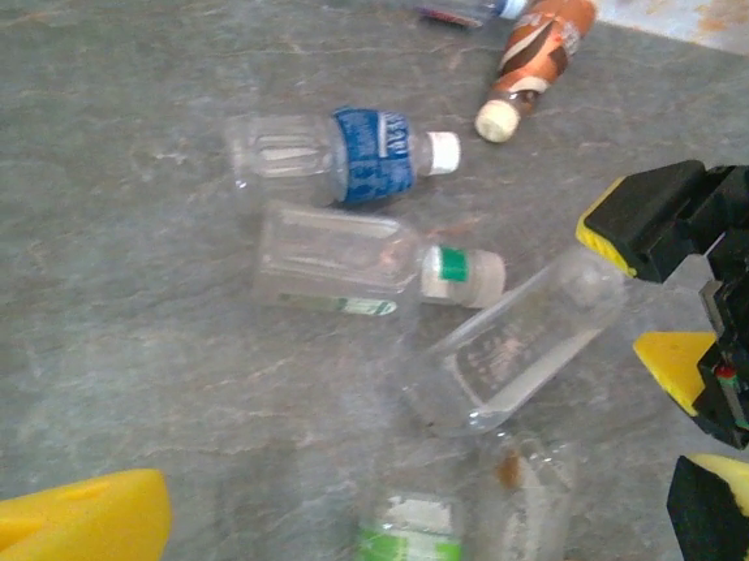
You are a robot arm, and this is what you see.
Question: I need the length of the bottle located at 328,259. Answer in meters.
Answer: Roughly 0.158 m

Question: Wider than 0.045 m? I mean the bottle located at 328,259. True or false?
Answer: True

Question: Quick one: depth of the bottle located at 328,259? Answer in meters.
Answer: Roughly 0.315 m

